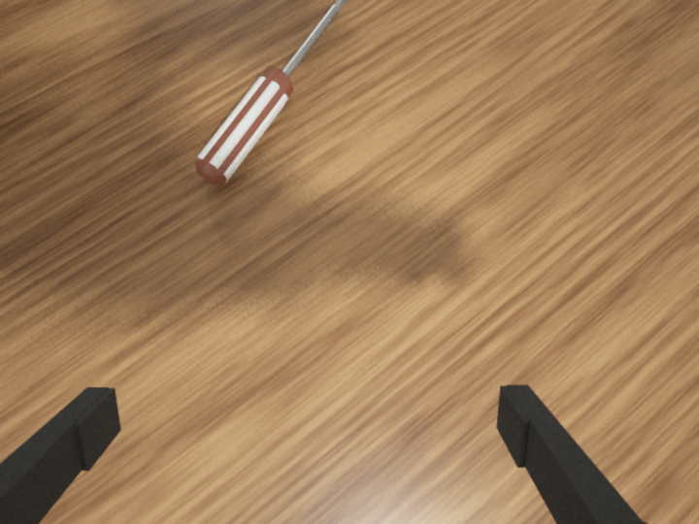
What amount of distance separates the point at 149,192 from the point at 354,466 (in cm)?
17.1

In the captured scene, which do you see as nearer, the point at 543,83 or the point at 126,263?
the point at 126,263

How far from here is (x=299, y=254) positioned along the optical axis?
0.23 m

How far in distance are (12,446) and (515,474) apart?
22.6cm

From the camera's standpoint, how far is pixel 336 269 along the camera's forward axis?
0.751 ft

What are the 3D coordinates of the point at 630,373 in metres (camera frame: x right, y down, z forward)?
(0.136, 0.054, 0.219)

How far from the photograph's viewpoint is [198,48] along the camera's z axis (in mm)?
264

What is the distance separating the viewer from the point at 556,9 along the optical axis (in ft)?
0.92

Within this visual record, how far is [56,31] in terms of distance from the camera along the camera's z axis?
264 mm

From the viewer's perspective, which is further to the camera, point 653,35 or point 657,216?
point 653,35

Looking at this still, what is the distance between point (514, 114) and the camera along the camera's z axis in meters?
0.26

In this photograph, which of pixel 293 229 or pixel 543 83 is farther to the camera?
pixel 543 83

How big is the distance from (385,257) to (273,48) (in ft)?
0.47

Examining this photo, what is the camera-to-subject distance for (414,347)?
8.62 inches

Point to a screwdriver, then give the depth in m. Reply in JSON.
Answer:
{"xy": [255, 113], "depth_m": 0.232}

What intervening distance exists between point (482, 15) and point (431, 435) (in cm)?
24.5

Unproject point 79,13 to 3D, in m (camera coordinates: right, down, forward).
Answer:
(-0.161, -0.148, 0.268)

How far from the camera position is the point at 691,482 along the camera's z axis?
20.6cm
